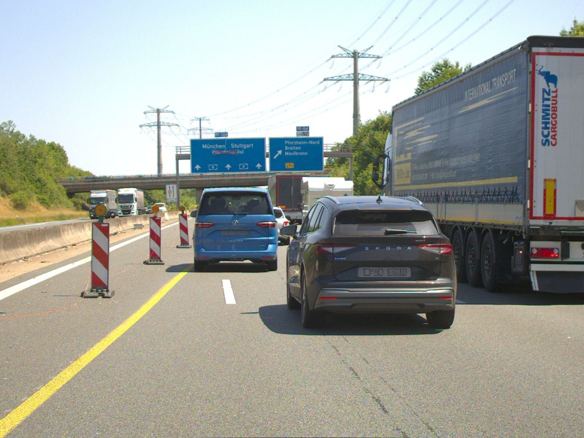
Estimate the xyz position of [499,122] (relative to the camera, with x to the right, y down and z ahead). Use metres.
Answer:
(3.57, -1.65, 21.53)

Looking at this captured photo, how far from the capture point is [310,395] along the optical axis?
9.79 m

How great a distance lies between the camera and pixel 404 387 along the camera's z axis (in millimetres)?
10403

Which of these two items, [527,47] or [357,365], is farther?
[527,47]

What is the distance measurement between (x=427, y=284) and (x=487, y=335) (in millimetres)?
960

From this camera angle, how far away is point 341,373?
36.4 feet

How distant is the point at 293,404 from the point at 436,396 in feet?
3.95

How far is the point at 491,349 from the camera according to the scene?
13010mm

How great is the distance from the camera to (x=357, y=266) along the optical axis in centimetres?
1394

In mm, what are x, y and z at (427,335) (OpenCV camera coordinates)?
(1551, 1325, 14323)

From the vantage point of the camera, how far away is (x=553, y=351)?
1285 centimetres

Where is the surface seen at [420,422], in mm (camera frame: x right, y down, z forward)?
(891, 1404, 8663)

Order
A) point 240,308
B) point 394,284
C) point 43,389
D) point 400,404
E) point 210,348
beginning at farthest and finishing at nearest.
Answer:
point 240,308 → point 394,284 → point 210,348 → point 43,389 → point 400,404

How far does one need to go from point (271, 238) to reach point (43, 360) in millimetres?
15518

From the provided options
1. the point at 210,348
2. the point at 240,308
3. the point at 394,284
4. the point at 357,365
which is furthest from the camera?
the point at 240,308

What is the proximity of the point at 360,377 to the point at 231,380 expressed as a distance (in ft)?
3.66

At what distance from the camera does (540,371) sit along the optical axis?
37.1ft

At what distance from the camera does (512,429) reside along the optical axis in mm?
8442

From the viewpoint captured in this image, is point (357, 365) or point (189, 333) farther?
point (189, 333)

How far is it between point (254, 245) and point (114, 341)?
45.1ft

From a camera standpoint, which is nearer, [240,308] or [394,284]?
[394,284]

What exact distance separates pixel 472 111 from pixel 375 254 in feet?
34.6

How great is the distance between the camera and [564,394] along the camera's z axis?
10004 mm
